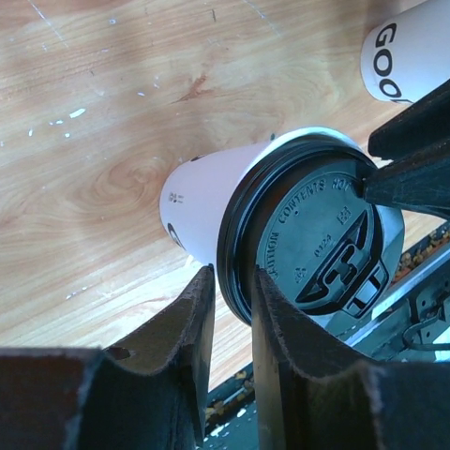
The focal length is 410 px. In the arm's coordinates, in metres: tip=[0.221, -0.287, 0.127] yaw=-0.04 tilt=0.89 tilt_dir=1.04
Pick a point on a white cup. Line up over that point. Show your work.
White cup: pixel (421, 46)
Spot straight below the gripper: (228, 274)
Gap right in the picture ≈ 0.175 m
Gap up in the picture ≈ 0.124 m
Picture right, in the arm's axes = (cos(yaw), sin(yaw)) = (cos(-0.04), sin(-0.04)) = (0.999, -0.040)
Picture up, in the arm's axes = (-sin(yaw), cos(yaw)) = (0.040, 0.999)
Move = gap right * picture right + gap up * picture up = 0.175 * (0.999, -0.040) + 0.124 * (0.040, 0.999) = (0.180, 0.117) m
Goal = tip + move = (0.221, -0.287) + (0.180, 0.117) = (0.401, -0.170) m
Length of the move = sqrt(0.180^2 + 0.117^2) = 0.215 m
Lined up before the move (within 0.02 m)? 0.215 >= 0.02, so no
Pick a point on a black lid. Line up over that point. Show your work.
Black lid: pixel (300, 230)
Spot straight below the gripper: (228, 274)
Gap right in the picture ≈ 0.027 m
Gap up in the picture ≈ 0.016 m
Picture right, in the arm's axes = (cos(yaw), sin(yaw)) = (cos(-0.04), sin(-0.04)) = (0.999, -0.040)
Picture up, in the arm's axes = (-sin(yaw), cos(yaw)) = (0.040, 0.999)
Move = gap right * picture right + gap up * picture up = 0.027 * (0.999, -0.040) + 0.016 * (0.040, 0.999) = (0.028, 0.015) m
Goal = tip + move = (0.221, -0.287) + (0.028, 0.015) = (0.249, -0.272) m
Length of the move = sqrt(0.028^2 + 0.015^2) = 0.032 m
Lined up before the move (within 0.02 m)? 0.032 >= 0.02, so no
